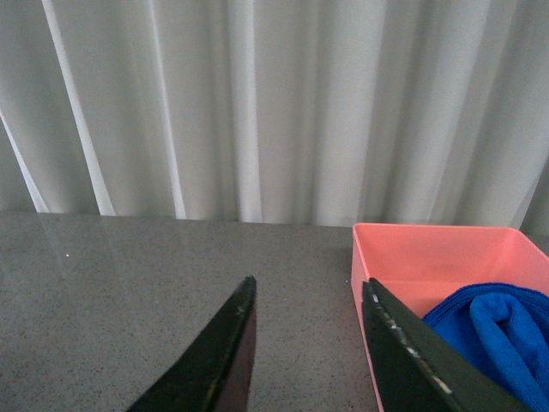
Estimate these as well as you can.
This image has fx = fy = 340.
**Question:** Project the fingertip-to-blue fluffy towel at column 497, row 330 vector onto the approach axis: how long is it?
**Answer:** 18.3 cm

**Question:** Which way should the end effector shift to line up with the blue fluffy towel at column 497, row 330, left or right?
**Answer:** right

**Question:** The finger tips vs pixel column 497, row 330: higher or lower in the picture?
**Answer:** higher

